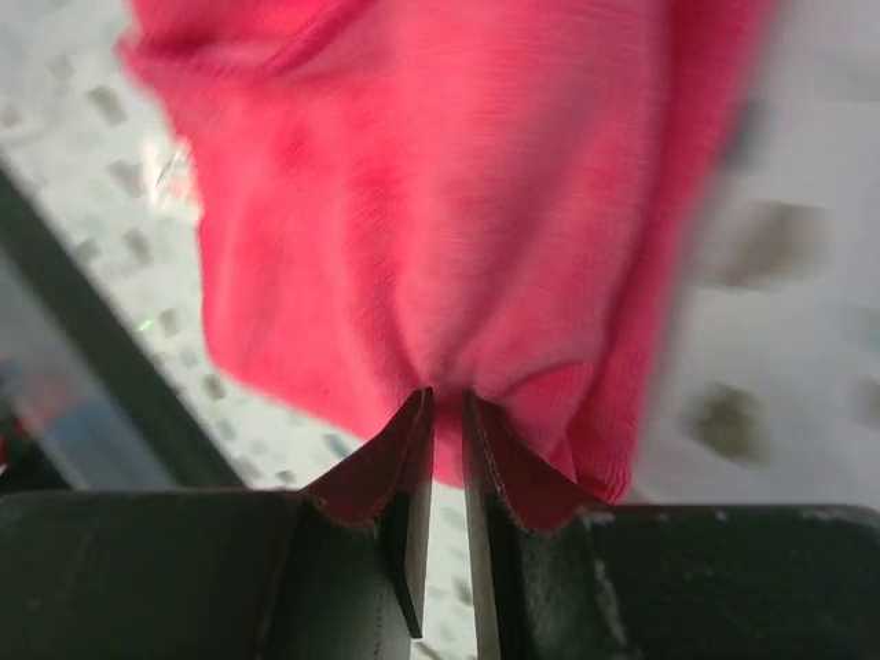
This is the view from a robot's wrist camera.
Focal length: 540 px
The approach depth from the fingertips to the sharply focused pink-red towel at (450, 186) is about 0.023 meters.
